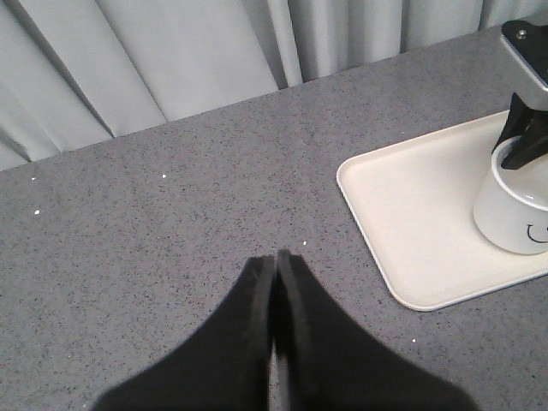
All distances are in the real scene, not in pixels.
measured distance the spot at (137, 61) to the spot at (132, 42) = 1.1 inches
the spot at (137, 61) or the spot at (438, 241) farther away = The spot at (137, 61)
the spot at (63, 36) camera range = 21.2 inches
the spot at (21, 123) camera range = 24.9 inches
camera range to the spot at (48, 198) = 24.4 inches
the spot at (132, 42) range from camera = 23.4 inches
